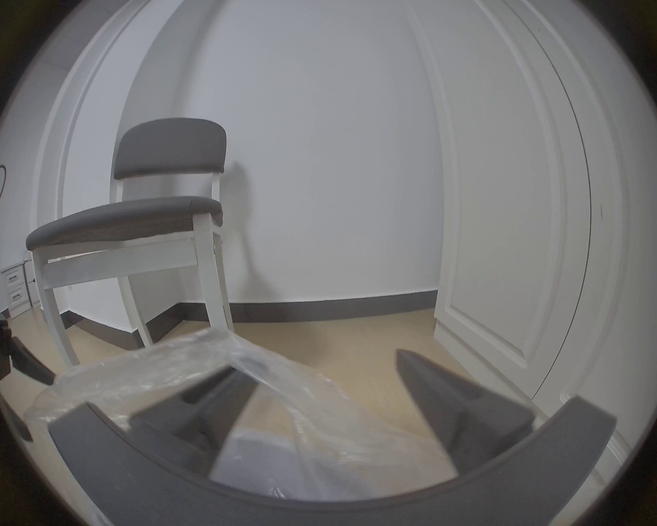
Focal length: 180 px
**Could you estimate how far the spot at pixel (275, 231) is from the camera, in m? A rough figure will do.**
Roughly 0.65m.

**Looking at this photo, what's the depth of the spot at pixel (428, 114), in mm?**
Roughly 583mm.

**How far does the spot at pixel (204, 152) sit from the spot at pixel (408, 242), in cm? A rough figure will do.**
Roughly 82cm.

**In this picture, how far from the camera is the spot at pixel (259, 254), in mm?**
Roughly 658mm.

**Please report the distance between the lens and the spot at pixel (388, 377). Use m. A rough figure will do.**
Roughly 0.41m.

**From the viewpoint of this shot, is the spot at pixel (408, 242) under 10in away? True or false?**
False.

